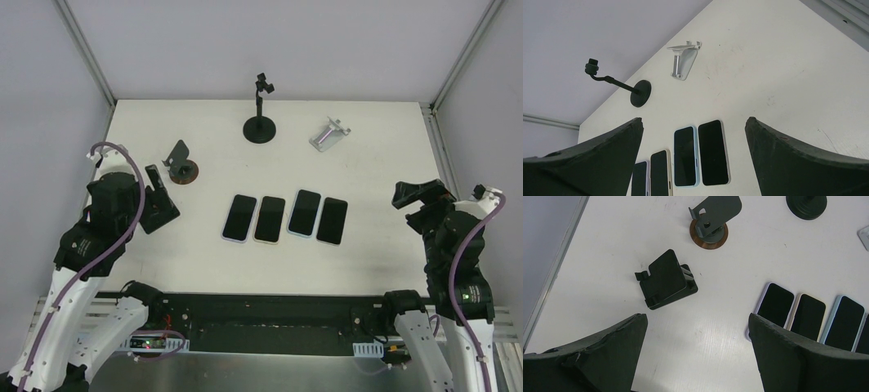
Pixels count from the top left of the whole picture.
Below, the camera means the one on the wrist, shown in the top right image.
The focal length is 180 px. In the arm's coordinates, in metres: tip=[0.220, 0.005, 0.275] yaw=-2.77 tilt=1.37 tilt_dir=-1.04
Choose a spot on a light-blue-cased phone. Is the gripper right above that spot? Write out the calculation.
Light-blue-cased phone: at (685, 155)
Spot straight below the gripper: (775, 153)
Offset right in the image ≈ -0.215 m
Offset up in the image ≈ 0.014 m
Image right, in the arm's axes = (cos(yaw), sin(yaw)) = (cos(-2.77), sin(-2.77)) = (-0.932, -0.363)
Image up, in the arm's axes = (-sin(yaw), cos(yaw)) = (0.363, -0.932)
Move = offset right · image right + offset up · image up = -0.215 · (-0.932, -0.363) + 0.014 · (0.363, -0.932) = (0.205, 0.065) m
New position = tip + move = (0.220, 0.005) + (0.205, 0.065) = (0.425, 0.070) m
Distance to move = √(0.205² + 0.065²) = 0.215 m
Lined up (within 0.02 m)? 0.215 ≥ 0.02, so no
